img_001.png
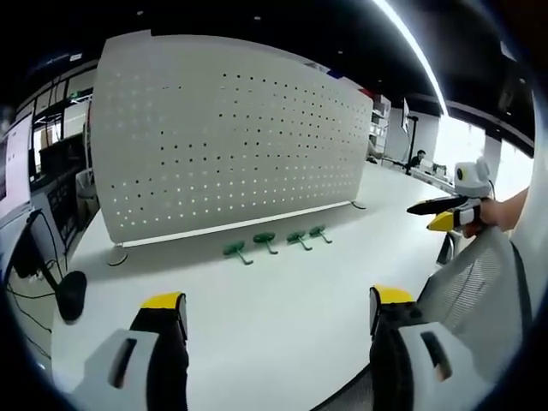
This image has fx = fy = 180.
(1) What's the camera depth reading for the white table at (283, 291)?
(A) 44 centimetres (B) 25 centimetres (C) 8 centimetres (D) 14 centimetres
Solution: B
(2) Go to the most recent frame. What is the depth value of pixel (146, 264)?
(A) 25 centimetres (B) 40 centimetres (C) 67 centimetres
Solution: A
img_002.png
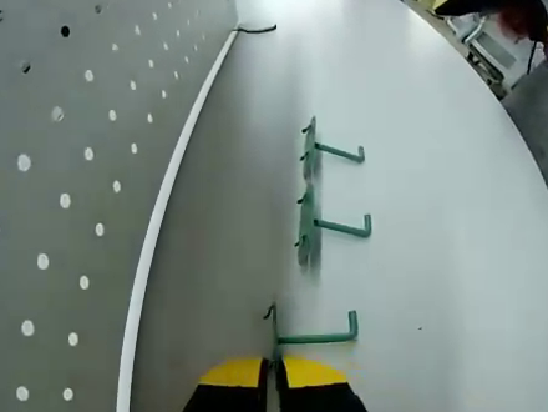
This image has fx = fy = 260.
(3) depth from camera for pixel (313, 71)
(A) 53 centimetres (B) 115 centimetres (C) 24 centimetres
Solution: C
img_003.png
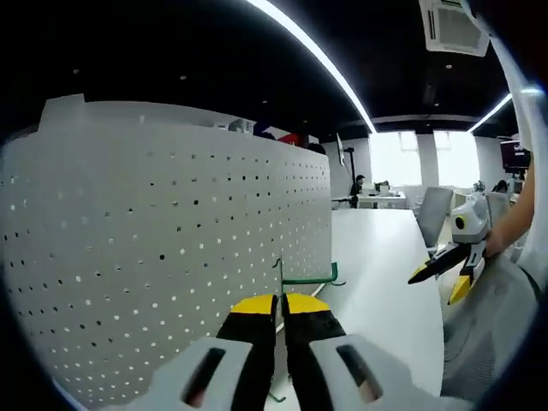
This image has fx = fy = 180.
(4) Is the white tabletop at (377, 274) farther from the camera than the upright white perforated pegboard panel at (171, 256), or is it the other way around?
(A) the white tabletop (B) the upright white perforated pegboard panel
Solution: A
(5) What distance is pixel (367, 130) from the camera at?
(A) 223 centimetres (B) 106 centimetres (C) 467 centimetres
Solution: C
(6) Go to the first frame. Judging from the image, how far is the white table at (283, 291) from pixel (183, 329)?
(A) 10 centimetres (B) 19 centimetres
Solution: B
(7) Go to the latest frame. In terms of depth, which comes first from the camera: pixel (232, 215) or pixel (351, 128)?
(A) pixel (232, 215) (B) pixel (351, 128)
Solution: A
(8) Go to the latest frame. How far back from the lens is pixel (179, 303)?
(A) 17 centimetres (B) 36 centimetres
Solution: A
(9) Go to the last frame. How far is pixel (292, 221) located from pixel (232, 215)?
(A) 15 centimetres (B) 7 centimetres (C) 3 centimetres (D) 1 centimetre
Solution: A
